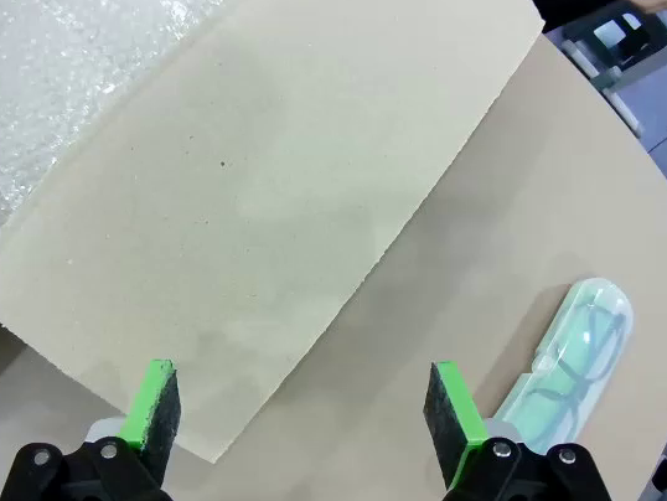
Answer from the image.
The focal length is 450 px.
Between pixel <78, 91> and pixel <253, 55>, the nearer to the camera turns out to be pixel <253, 55>.
Between pixel <387, 91> and pixel <182, 230>, the nearer to the camera turns out to be pixel <182, 230>.
Between pixel <206, 26> and pixel <61, 120>, the nearer to the camera turns out to be pixel <206, 26>.
The segment joining pixel <260, 145> and pixel <78, 91> has a length of 5.2 in.
The z-distance from the camera to pixel <260, 145> is 6.7 in.
distance from pixel <253, 55> to pixel <61, 120> is roughly 5.1 in
A string stretched from pixel <387, 91> to pixel <182, 230> would measure 4.3 in.
